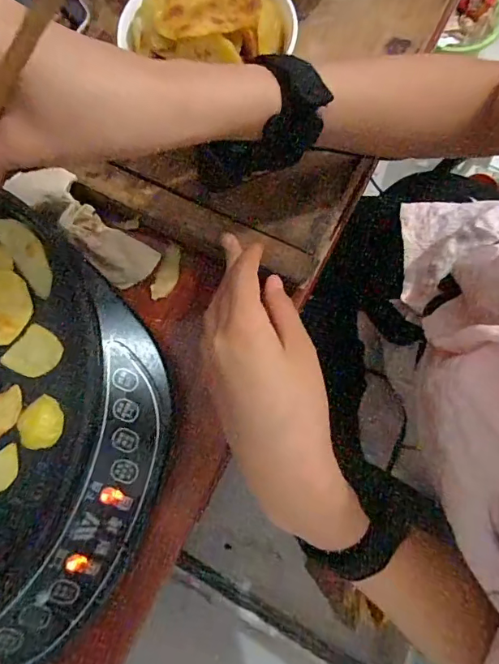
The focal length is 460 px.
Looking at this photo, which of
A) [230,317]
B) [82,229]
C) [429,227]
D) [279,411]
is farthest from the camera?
[429,227]

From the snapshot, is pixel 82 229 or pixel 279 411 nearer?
pixel 279 411

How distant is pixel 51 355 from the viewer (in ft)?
1.057

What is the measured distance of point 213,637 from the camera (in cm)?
83.2

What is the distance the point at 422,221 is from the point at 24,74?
0.497 meters

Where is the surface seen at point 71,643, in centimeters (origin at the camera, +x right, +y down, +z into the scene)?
(-10.4, 17.8, 29.3)

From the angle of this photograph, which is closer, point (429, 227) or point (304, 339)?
point (304, 339)

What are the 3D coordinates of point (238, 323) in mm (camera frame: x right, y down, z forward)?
(-7, -7, 280)

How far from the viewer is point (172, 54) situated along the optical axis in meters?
0.284

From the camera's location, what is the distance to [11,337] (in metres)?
0.317

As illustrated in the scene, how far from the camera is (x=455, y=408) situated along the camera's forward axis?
0.277 m

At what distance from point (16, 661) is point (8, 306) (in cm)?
20.8

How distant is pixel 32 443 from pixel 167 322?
0.122m

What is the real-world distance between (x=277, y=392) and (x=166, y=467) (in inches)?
4.11

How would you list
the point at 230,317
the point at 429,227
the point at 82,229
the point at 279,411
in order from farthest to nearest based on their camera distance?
the point at 429,227
the point at 82,229
the point at 230,317
the point at 279,411

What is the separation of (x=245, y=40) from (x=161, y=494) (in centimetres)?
30.2

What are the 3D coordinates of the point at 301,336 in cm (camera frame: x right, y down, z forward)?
(3.1, 0.0, 28.9)

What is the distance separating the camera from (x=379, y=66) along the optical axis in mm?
281

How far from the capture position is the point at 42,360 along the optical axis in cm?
32.1

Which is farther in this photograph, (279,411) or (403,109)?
(403,109)

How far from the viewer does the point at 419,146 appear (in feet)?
1.058

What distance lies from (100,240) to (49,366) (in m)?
0.101

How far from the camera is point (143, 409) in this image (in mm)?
307
